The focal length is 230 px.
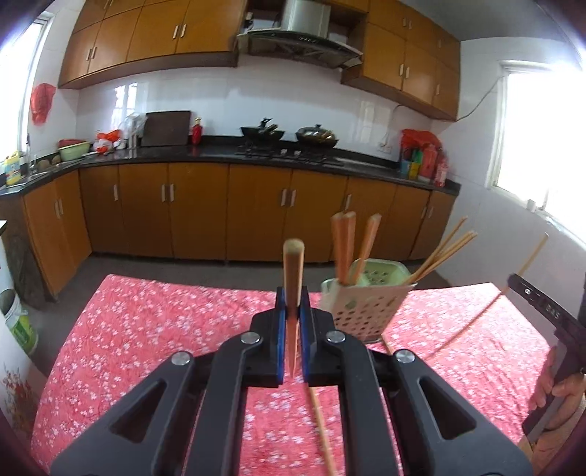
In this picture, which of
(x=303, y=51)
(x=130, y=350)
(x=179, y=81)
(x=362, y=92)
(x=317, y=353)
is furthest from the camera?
(x=362, y=92)

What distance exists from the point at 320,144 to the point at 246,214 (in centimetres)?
71.5

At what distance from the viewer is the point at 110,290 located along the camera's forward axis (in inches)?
13.86

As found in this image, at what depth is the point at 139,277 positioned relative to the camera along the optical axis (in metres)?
1.26

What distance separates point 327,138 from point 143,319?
1516 mm

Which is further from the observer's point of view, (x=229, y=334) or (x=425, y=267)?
(x=229, y=334)

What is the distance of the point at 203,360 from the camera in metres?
0.07

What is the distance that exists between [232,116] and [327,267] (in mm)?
1454

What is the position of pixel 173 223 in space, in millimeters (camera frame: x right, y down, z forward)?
(-786, -106, 1340)

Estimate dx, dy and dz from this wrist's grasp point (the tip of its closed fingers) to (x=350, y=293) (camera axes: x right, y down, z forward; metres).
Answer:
(0.078, 0.037, 0.159)

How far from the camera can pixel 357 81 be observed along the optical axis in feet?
4.76

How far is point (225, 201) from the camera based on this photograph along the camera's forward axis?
135.2 cm

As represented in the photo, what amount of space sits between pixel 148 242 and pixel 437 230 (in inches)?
95.49

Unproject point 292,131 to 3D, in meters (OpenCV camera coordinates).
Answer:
(0.001, -0.913, 1.751)

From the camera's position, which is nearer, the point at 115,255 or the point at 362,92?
the point at 115,255

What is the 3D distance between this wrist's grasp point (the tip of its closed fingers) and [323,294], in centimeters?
21.6

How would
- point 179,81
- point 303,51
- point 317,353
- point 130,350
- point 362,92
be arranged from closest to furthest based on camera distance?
1. point 317,353
2. point 130,350
3. point 303,51
4. point 179,81
5. point 362,92

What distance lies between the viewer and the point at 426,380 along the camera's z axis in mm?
52

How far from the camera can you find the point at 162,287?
406 millimetres

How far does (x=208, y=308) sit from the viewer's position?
387mm

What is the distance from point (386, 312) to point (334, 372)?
308mm

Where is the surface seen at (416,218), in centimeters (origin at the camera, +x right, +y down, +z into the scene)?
(104.7, -17.6, 169.4)

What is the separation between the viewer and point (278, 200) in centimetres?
141.8

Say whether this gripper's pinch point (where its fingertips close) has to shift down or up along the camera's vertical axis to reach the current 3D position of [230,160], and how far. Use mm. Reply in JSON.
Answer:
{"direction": "up", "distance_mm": 502}

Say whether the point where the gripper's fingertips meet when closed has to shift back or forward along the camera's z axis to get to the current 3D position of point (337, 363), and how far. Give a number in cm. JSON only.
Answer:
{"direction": "back", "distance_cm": 6.1}

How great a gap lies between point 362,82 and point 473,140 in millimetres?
1144

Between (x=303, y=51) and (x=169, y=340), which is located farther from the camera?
(x=303, y=51)
